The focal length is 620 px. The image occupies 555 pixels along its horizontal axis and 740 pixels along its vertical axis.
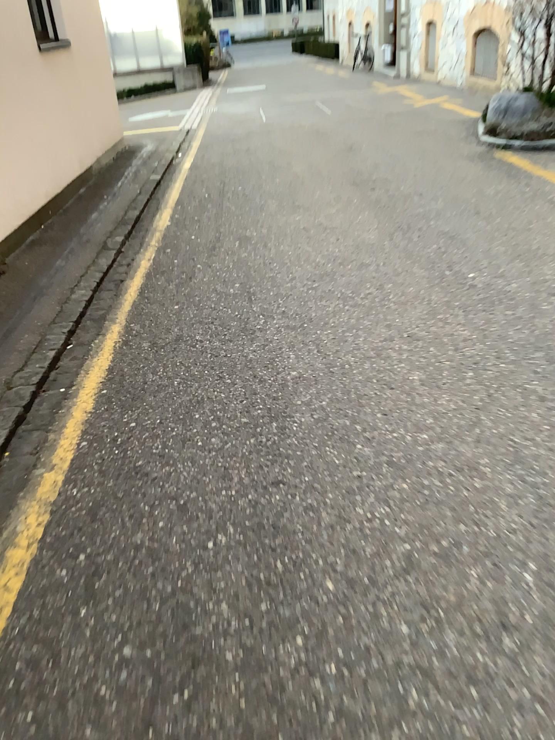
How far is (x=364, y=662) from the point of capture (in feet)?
4.61

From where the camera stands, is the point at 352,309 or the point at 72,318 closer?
the point at 352,309

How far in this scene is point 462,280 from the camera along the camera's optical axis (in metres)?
3.38

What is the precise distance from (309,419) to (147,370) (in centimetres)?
89

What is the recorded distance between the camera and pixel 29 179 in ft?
15.6

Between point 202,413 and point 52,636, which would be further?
point 202,413

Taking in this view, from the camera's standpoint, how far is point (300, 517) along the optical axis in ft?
6.05

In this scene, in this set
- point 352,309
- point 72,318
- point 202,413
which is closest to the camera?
point 202,413

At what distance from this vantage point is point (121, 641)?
1521mm

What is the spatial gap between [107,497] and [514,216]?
352 cm

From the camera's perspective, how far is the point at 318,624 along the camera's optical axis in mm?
1505

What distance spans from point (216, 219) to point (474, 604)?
3.95 m

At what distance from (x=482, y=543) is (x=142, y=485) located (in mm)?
1085

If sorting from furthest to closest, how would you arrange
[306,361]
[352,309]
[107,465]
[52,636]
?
[352,309], [306,361], [107,465], [52,636]

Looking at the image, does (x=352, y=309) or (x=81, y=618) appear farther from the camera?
(x=352, y=309)

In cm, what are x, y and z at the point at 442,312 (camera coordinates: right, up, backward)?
(82, 24, -304)

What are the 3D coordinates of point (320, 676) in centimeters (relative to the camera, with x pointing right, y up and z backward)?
(10, -71, -138)

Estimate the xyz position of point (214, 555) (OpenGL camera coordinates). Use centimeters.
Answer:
(-18, -55, -175)

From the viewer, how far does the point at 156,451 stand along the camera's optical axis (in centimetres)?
223

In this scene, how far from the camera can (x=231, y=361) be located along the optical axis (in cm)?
280

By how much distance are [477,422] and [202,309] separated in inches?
67.9

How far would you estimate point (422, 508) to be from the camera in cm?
182

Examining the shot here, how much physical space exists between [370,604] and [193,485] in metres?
0.73
